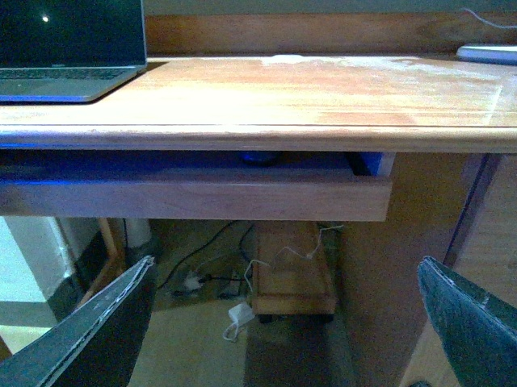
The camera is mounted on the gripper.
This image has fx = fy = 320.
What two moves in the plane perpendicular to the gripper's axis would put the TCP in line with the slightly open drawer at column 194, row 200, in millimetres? Go 80 mm left and 111 mm down.
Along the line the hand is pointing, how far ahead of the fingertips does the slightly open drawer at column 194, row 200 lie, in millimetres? The slightly open drawer at column 194, row 200 is 229 mm ahead.
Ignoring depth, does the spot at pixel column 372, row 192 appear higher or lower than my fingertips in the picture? In the picture, the spot at pixel column 372, row 192 appears higher than the fingertips.
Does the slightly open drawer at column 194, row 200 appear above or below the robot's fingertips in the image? The slightly open drawer at column 194, row 200 appears above the robot's fingertips in the image.
